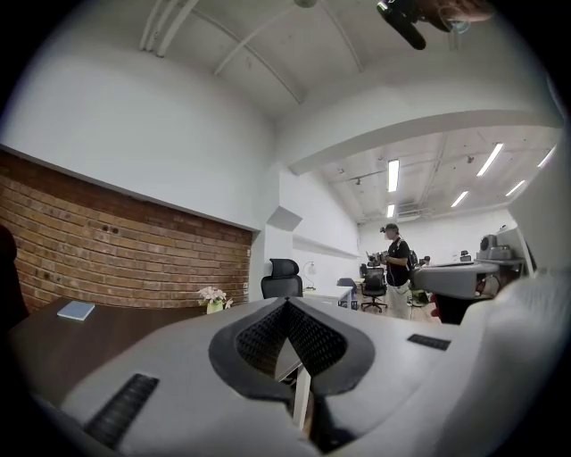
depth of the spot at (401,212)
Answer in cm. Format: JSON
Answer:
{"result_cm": 418.6}
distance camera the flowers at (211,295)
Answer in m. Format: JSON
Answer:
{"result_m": 0.719}
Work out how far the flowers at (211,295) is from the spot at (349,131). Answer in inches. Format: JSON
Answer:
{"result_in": 66.8}
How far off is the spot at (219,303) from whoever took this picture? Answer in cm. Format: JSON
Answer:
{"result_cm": 74.0}
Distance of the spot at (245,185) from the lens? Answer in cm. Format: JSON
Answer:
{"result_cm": 117.8}
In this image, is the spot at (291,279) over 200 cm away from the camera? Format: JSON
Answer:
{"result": false}
